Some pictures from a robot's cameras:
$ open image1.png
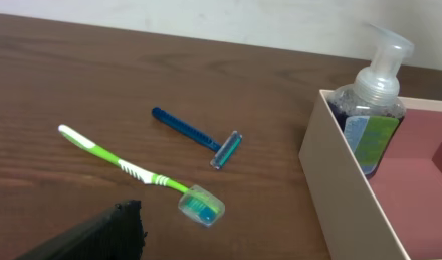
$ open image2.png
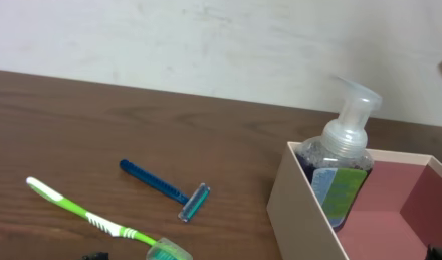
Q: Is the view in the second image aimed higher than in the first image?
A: Yes.
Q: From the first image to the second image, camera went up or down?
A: Up.
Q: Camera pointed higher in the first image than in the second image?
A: No.
